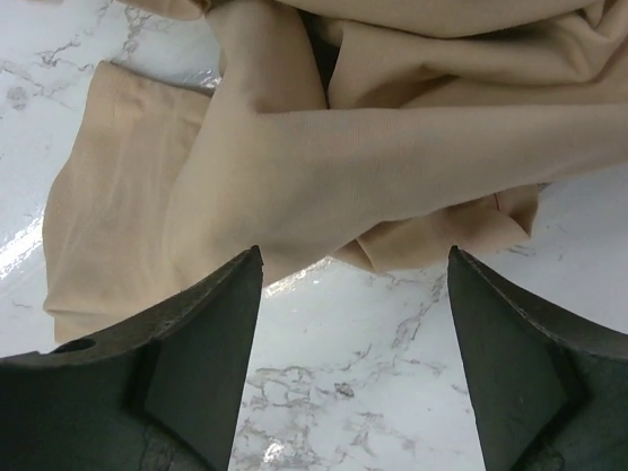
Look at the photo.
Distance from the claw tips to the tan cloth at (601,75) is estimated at 0.11 m.
